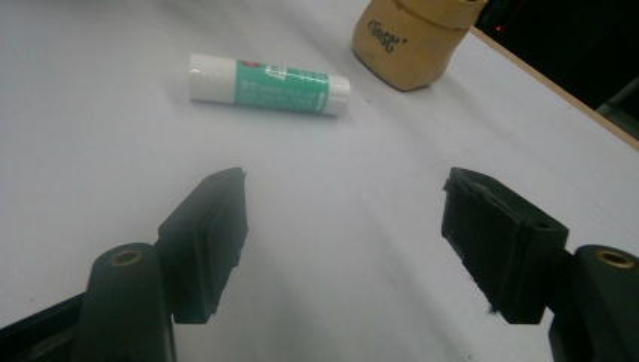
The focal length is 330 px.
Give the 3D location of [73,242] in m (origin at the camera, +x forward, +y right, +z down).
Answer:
(0.126, -0.095, 0.023)

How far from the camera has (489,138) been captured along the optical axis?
0.27m

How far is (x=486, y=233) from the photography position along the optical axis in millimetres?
83

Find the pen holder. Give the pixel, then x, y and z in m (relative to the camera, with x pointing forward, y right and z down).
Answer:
(413,39), at (0.241, 0.071, -0.105)

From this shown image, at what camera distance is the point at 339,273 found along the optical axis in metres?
0.15

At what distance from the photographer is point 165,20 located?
243 millimetres

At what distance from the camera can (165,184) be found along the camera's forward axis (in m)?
0.15

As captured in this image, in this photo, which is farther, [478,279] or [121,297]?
[478,279]

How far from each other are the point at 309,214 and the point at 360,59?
181 millimetres

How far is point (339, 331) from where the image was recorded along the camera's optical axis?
0.13 m

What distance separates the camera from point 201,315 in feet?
0.24

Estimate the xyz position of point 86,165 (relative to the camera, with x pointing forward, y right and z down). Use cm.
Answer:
(14.9, -10.6, -0.8)

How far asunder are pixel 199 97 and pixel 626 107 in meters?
1.67

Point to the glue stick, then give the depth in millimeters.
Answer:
(269, 85), 191 millimeters

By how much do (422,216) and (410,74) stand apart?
128 millimetres

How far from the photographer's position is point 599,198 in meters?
0.25

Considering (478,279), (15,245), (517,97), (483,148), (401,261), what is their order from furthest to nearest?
(517,97) → (483,148) → (401,261) → (15,245) → (478,279)

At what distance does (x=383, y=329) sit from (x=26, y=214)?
0.15 metres

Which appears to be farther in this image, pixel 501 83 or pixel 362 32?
pixel 501 83
